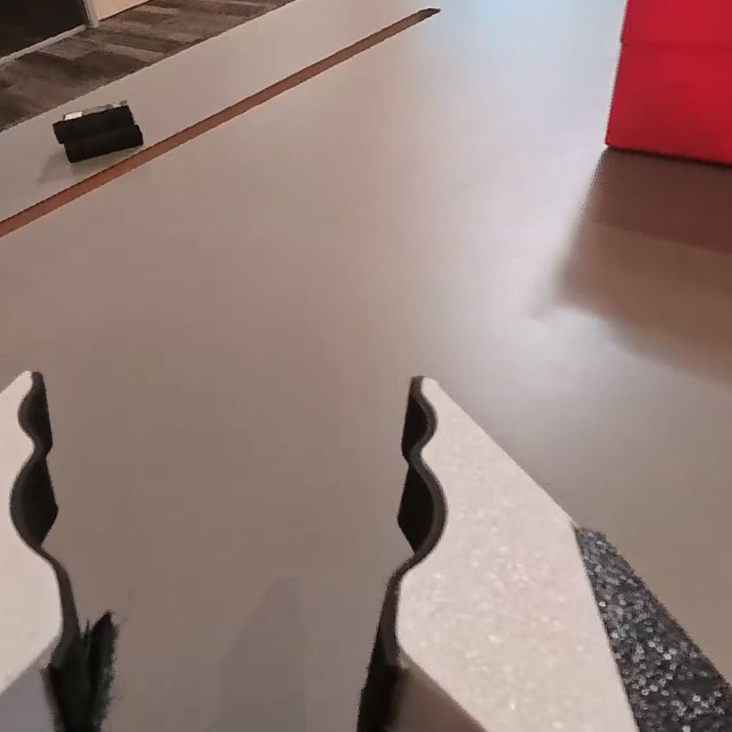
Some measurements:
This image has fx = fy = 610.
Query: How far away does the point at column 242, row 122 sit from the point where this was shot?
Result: 45.4 centimetres
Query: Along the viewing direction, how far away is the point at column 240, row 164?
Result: 40.4 centimetres
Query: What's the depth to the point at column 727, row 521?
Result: 20.3 centimetres
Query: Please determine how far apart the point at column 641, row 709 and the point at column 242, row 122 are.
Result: 45.6 centimetres
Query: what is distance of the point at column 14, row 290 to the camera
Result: 30.5 centimetres
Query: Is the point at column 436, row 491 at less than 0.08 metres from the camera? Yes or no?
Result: no
